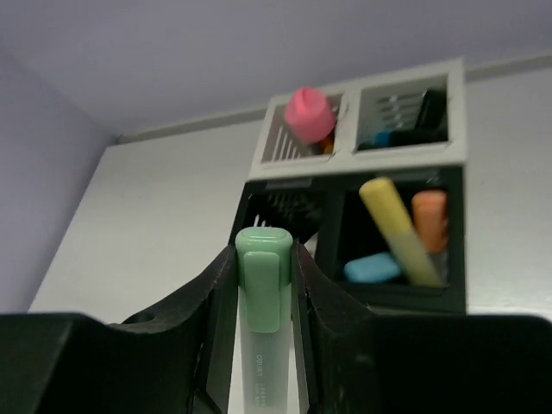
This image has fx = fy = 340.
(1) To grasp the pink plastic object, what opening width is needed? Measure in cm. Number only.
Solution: 4.1
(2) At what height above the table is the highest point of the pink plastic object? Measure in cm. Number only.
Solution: 16.1
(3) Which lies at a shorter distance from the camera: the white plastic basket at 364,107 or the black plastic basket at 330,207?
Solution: black plastic basket
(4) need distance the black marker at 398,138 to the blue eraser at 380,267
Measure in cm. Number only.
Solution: 13.2
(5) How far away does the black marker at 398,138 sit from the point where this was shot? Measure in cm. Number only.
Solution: 31.9
